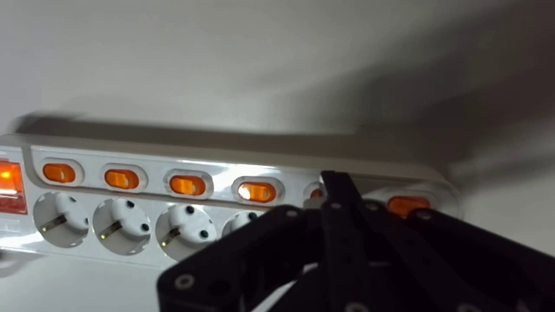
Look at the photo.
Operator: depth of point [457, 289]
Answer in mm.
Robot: The depth is 76 mm.
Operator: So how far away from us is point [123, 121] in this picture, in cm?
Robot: Around 22.1 cm.
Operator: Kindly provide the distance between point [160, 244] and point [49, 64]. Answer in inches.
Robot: Around 5.7 in.
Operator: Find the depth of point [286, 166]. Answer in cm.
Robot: Around 17.8 cm.
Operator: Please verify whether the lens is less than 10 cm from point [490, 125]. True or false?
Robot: False
